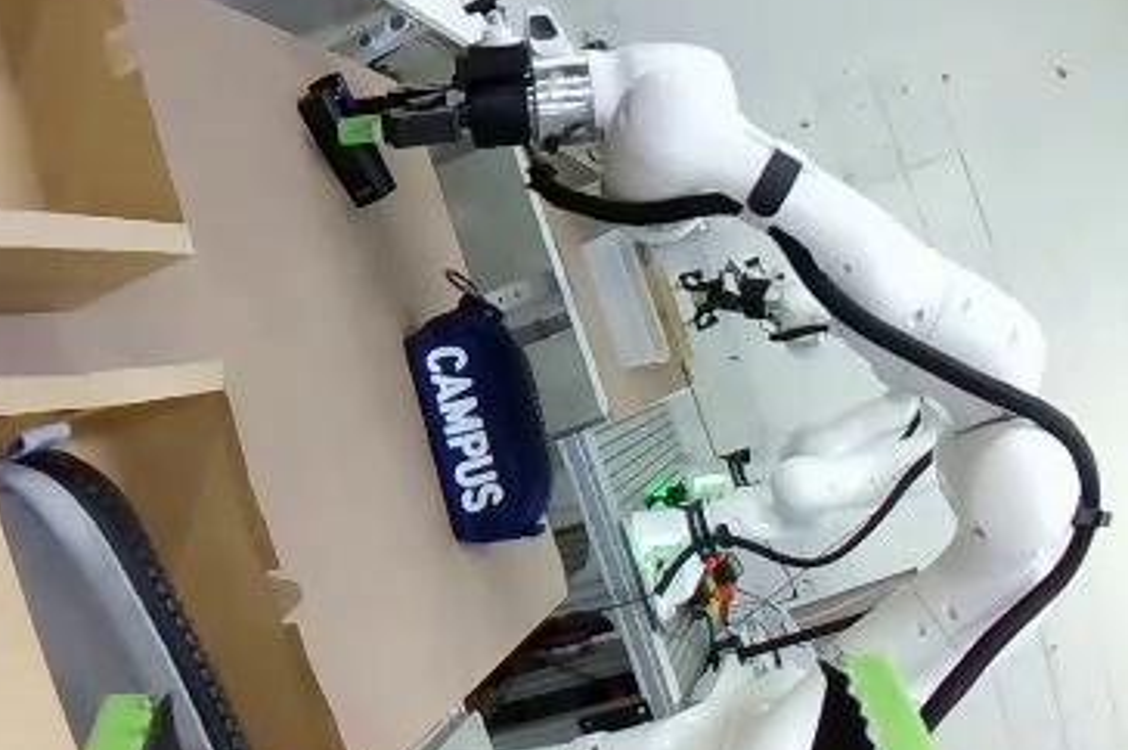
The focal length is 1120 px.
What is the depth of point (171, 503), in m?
0.572
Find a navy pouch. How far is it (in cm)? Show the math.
Pixel: (469, 367)
Edges: (455, 311), (514, 536)
Span in pixels = √((514 - 455)² + (536 - 311)²) = 233 px
True span ≈ 21.1 cm
Depth = focal length × true span / span in pixels = 1120 × 21.1 / 233 = 101.4 cm
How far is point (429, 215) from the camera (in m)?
1.176
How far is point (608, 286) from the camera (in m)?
2.188
